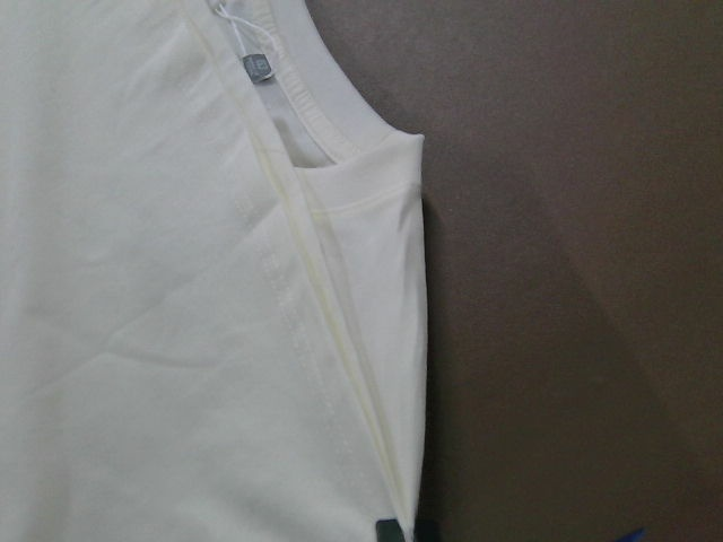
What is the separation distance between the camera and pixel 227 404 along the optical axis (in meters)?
0.231

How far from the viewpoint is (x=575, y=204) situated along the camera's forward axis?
0.221m

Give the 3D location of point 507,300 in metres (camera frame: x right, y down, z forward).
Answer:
(0.061, 0.013, 0.219)

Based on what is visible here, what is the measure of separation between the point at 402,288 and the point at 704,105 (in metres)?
0.149

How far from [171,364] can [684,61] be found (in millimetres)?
262

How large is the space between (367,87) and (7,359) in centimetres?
21.8

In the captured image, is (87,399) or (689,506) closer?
(689,506)

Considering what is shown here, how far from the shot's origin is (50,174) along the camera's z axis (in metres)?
0.266

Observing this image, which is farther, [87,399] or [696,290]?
[87,399]

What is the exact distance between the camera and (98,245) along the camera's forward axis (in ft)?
0.836

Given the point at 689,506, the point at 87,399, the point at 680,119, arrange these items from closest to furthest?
the point at 689,506 → the point at 680,119 → the point at 87,399

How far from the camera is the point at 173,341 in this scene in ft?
0.787

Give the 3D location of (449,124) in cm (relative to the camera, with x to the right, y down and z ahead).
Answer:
(3.9, -6.5, 23.6)

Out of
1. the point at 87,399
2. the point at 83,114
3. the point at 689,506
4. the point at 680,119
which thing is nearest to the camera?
the point at 689,506

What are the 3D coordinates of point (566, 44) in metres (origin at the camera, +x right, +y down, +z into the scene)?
(0.091, -0.101, 0.233)

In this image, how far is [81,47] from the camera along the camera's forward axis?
274 millimetres

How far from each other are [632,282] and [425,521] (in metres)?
0.128

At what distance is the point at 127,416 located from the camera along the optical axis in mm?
238

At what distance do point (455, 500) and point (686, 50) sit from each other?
0.214 m

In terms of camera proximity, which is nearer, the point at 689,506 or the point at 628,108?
the point at 689,506

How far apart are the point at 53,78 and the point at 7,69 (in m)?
0.030

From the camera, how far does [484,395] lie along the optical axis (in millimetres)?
214

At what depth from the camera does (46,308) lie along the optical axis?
254 mm
